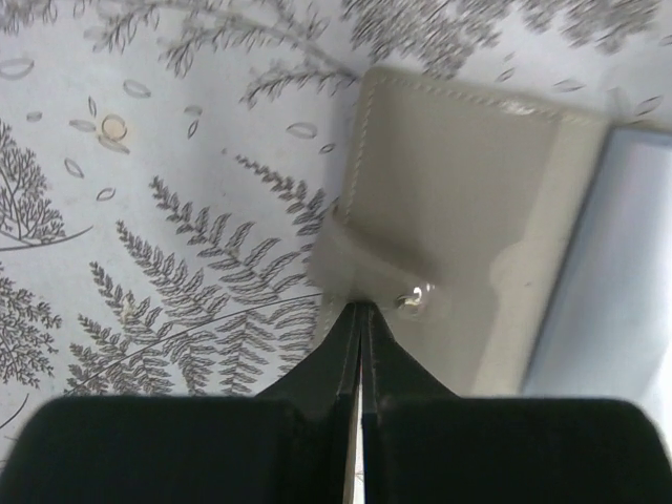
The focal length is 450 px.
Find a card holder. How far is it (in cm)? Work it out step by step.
Pixel: (474, 156)
Edge pixels: (339, 198), (560, 263)
Span in pixels = √((560 - 339)² + (263 - 198)²) = 230 px
Actual span ≈ 7.6 cm
Depth = focal length × actual span / span in pixels = 450 × 7.6 / 230 = 14.9 cm
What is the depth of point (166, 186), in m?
0.14
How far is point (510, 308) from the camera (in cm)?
15.3
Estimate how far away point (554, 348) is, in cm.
15.3
